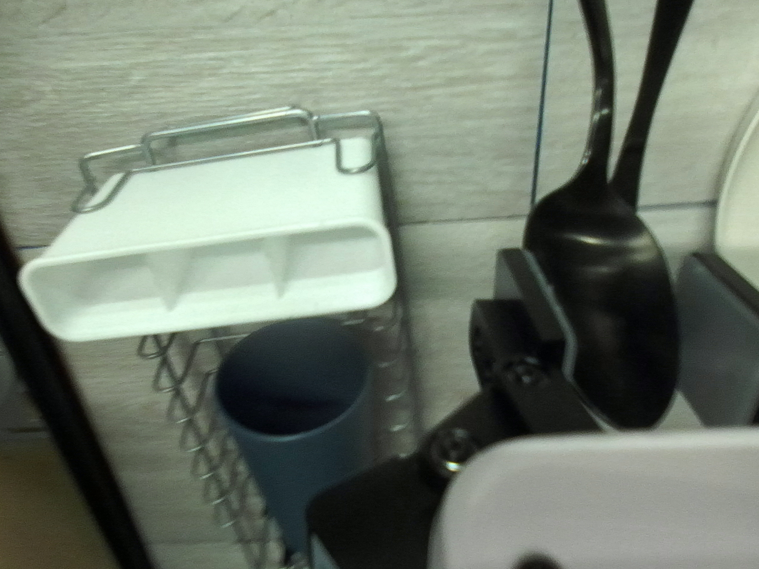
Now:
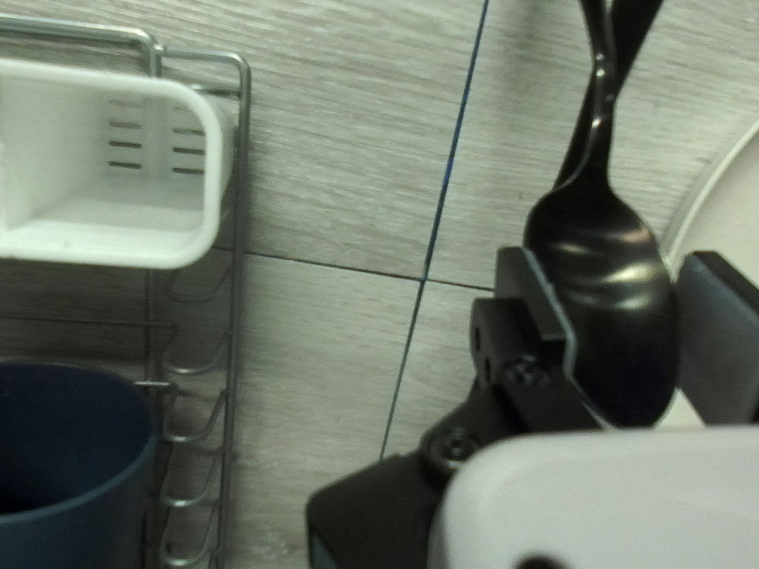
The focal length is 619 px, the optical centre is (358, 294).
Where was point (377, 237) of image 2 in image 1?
[491, 194]
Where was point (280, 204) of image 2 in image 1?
[415, 189]
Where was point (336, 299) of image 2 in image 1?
[468, 241]
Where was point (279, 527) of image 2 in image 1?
[452, 388]
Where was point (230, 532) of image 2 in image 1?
[422, 395]
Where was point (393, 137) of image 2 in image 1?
[491, 123]
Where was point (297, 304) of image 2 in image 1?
[441, 250]
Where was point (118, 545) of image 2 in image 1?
[365, 428]
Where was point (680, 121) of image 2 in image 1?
[738, 48]
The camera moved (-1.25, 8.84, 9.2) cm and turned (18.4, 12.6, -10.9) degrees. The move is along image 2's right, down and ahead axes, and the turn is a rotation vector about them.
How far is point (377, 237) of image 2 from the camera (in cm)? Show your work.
Same point in image 1: (491, 194)
Lens distortion: small
Corrected for the turn = (491, 194) rotated by (-18.4, -12.6, 10.9) degrees = (350, 408)
Shift in y = 408 − 237 = 171 px
Pixels from centre = 408 − 294 = 114 px
Depth = (focal length × move down − pixels from centre × move ahead) ÷ shift = (619 × 8.84 − 114 × 9.2) ÷ 171 = (5471.96 − 1048.8) ÷ 171 = 4423.16 ÷ 171 = 25.9 cm
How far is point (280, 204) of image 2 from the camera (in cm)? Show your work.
Same point in image 1: (415, 189)
Lens distortion: small
Corrected for the turn = (415, 189) rotated by (-18.4, -12.6, 10.9) degrees = (278, 389)
Shift in y = 389 − 204 = 185 px
Pixels from centre = 389 − 294 = 95 px
Depth = (focal length × move down − pixels from centre × move ahead) ÷ shift = (619 × 8.84 − 95 × 9.2) ÷ 185 = (5471.96 − 874) ÷ 185 = 4597.96 ÷ 185 = 24.9 cm
